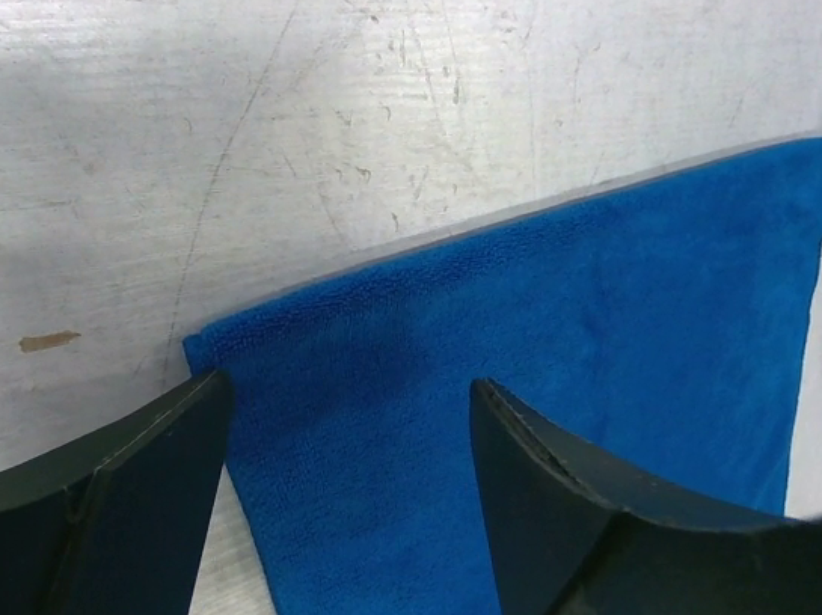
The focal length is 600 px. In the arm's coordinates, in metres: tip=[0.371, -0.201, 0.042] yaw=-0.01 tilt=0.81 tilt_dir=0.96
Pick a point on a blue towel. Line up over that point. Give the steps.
Blue towel: pixel (640, 312)
Going straight down, the gripper lands at: (309, 362)
Gap right in the picture ≈ 0.141 m
Gap up in the picture ≈ -0.001 m
Picture right, in the arm's axes = (cos(yaw), sin(yaw)) = (cos(-0.01), sin(-0.01)) = (1.000, -0.010)
Picture up, in the arm's axes = (-sin(yaw), cos(yaw)) = (0.010, 1.000)
Move = gap right × picture right + gap up × picture up = 0.141 × (1.000, -0.010) + (-0.001) × (0.010, 1.000) = (0.141, -0.002) m
New position = tip + move = (0.371, -0.201) + (0.141, -0.002) = (0.512, -0.203) m
Distance to move = √(0.141² + (-0.002)²) = 0.141 m
Lined up before moving (within 0.02 m)? 0.141 ≥ 0.02, so no
